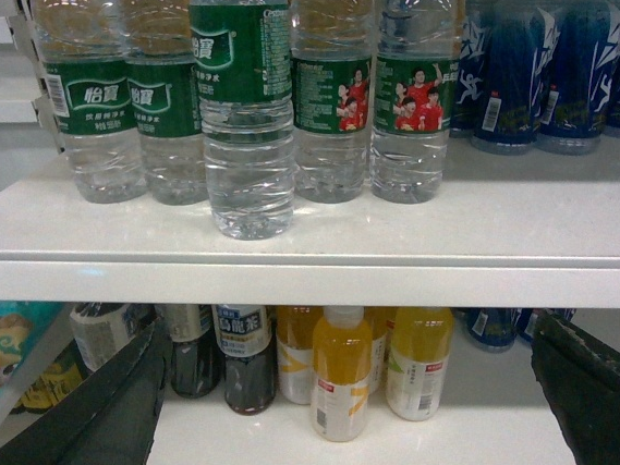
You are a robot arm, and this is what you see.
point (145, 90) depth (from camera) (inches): 12.6
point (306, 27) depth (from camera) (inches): 12.2
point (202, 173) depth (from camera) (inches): 14.3
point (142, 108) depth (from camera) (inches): 13.0
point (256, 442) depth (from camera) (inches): 19.8
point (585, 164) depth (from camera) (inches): 18.1
